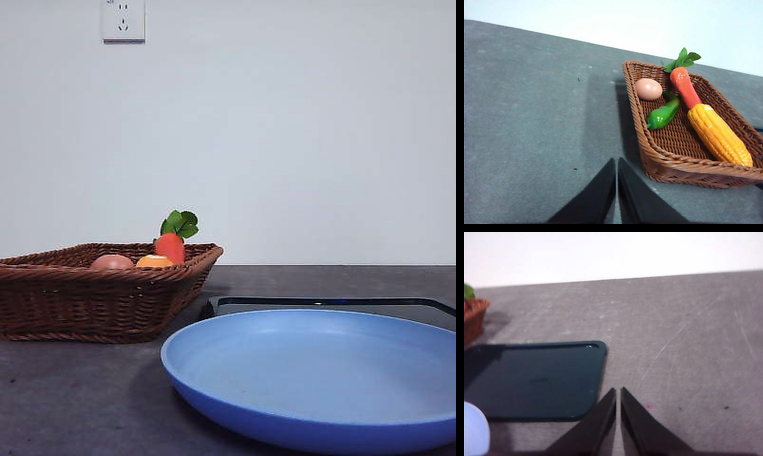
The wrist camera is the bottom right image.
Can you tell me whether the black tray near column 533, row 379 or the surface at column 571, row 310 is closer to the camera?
black tray near column 533, row 379

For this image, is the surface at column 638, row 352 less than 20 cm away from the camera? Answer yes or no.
No.

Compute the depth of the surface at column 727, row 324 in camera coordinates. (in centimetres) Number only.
40.9

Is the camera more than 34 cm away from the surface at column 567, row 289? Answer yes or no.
Yes.

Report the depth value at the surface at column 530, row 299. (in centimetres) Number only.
62.0

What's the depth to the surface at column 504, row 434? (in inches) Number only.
9.7

